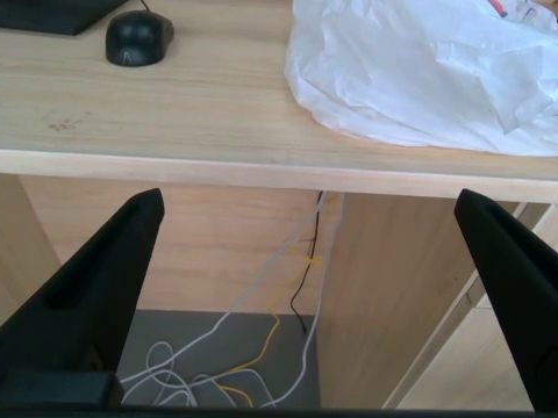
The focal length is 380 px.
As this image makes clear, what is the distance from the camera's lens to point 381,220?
0.604m

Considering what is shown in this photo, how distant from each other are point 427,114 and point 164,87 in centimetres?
19.9

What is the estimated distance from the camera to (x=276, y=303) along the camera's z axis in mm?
1142

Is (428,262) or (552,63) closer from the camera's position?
(552,63)

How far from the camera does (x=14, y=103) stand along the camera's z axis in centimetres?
28.0

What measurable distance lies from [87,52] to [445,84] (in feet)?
1.005

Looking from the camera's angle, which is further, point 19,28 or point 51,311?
point 19,28

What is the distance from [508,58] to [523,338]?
14.8 centimetres

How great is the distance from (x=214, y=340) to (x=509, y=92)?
1.078 m

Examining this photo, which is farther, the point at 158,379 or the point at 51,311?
the point at 158,379

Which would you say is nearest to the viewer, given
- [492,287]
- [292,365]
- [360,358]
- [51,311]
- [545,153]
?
[51,311]

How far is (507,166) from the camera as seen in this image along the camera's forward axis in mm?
252

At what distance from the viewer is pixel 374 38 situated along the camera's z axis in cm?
23.2

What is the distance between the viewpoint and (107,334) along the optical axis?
0.288 feet

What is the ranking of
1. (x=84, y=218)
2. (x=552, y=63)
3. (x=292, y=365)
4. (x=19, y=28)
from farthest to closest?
(x=292, y=365) → (x=84, y=218) → (x=19, y=28) → (x=552, y=63)

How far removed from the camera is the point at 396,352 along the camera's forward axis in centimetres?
52.5

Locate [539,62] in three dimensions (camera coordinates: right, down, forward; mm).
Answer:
(123, -69, 179)

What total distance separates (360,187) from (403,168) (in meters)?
0.030

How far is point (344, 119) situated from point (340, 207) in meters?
0.613

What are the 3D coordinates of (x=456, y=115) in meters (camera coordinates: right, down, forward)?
(0.109, -0.057, 0.234)

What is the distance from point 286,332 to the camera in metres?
1.138

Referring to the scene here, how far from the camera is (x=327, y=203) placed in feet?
2.838

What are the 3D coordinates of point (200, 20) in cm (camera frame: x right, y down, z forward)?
(-8.5, -20.6, 42.0)
